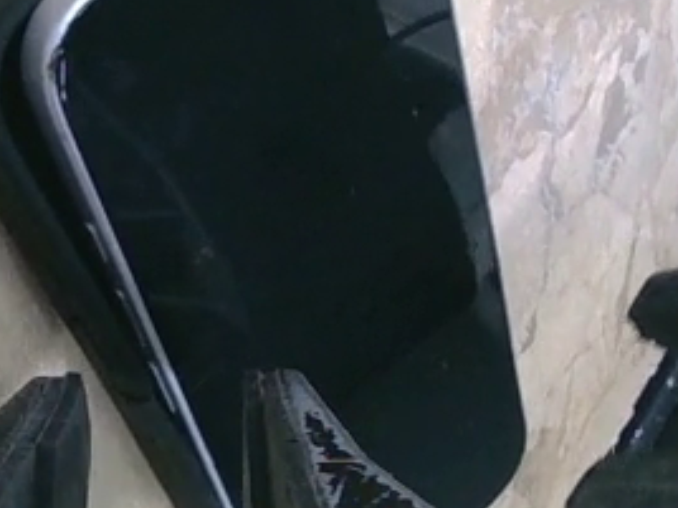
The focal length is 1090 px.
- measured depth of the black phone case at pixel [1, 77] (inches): 5
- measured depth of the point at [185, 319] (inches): 6
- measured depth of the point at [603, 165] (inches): 12
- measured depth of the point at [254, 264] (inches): 7
